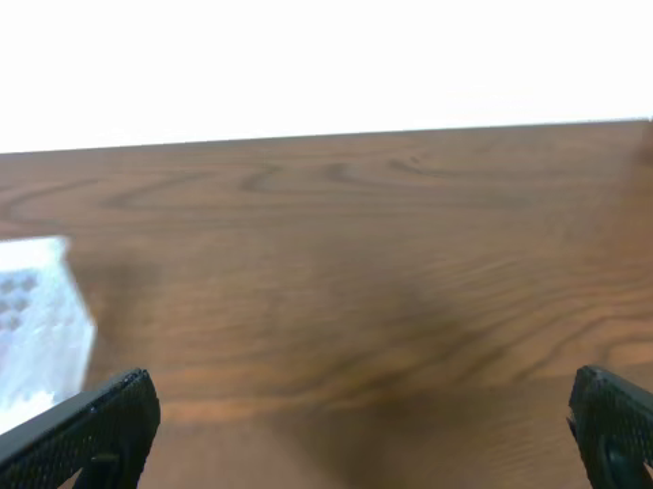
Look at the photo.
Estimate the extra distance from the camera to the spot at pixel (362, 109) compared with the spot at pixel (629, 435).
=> ~46.0 centimetres
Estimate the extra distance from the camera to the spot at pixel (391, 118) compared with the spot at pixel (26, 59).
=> ~9.6 centimetres
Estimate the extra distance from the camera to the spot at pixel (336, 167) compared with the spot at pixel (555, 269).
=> ~11.1 centimetres
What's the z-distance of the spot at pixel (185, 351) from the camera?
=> ~34.4 centimetres
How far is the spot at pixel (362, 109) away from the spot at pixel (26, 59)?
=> ~34.9 centimetres
